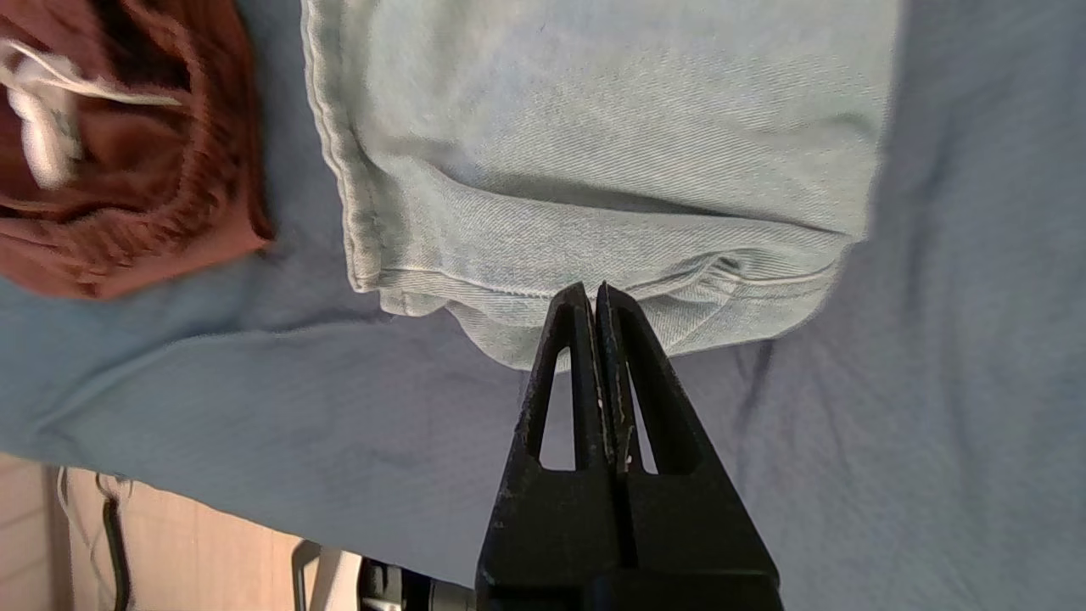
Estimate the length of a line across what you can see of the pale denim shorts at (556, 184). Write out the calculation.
Real size: about 24.5 cm
Endpoints: (338, 184), (870, 184)
Size in pixels = 870 - 338 = 532 px
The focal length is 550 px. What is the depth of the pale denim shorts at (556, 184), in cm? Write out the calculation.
Depth = focal length * real size / size in pixels = 550 * 24.5 / 532 = 25.3 cm
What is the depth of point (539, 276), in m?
0.244
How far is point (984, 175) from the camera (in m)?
0.246
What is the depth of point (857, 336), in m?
0.277
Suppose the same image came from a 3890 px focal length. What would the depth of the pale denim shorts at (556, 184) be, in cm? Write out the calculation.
Depth = focal length * real size / size in pixels = 3890 * 24.5 / 532 = 179.1 cm
